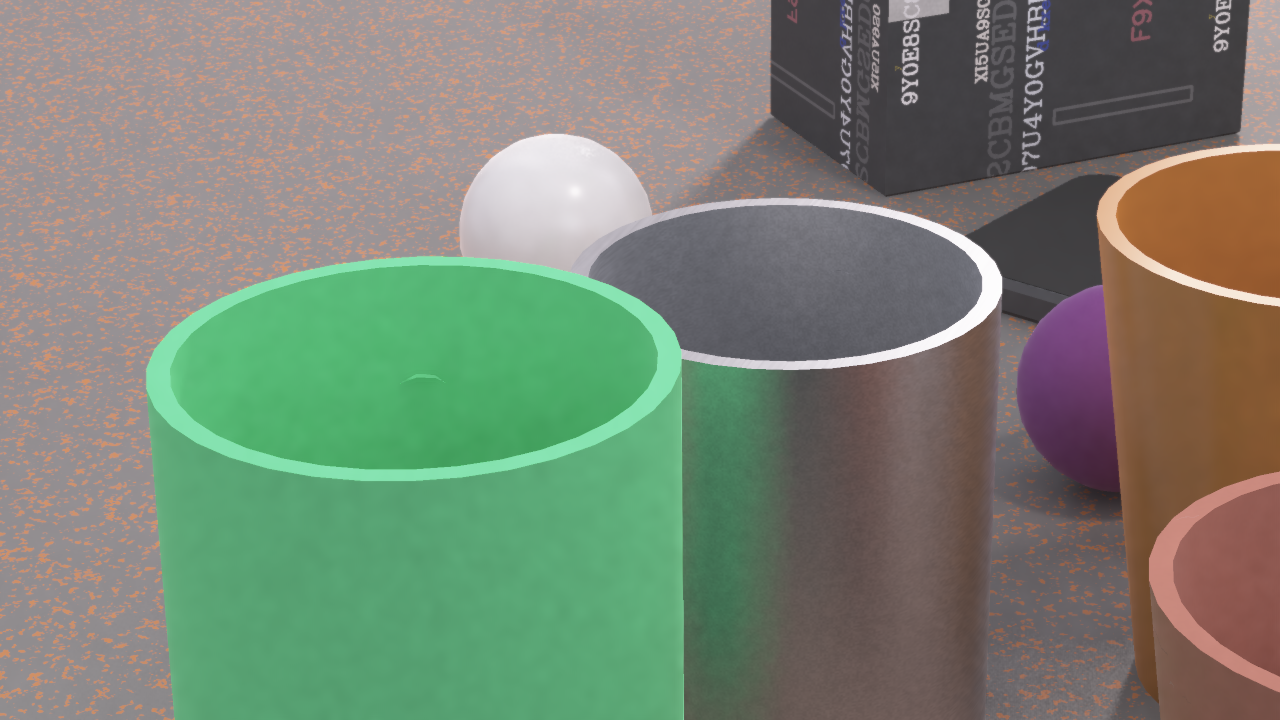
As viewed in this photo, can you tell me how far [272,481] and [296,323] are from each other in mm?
56

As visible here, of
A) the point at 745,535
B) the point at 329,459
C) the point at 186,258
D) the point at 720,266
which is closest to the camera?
the point at 329,459

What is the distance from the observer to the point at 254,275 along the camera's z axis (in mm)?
695

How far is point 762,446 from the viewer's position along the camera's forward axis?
465 mm

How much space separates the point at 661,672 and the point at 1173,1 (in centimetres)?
38.2

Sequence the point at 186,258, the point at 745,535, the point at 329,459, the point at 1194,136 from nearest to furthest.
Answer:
the point at 329,459 < the point at 745,535 < the point at 186,258 < the point at 1194,136

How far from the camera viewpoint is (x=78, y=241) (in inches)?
28.11

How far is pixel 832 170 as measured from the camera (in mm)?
749

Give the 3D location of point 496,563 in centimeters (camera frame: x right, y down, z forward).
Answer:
(-1.7, 2.4, 37.7)

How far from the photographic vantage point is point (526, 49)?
83.1 cm

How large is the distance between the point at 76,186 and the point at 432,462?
32.5 centimetres

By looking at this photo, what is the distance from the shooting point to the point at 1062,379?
0.577m

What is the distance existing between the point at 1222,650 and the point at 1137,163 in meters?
0.383

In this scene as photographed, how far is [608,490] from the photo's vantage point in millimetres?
383

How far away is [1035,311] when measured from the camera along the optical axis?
2.178 ft

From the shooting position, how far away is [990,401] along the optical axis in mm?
485

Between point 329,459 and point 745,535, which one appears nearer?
point 329,459

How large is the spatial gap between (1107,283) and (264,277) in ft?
0.817

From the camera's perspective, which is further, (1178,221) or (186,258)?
(186,258)

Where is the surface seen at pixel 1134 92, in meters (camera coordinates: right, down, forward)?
(0.118, -0.064, 0.749)

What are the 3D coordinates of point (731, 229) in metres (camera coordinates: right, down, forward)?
(0.015, -0.021, 0.519)

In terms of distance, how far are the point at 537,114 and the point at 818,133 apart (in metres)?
0.074
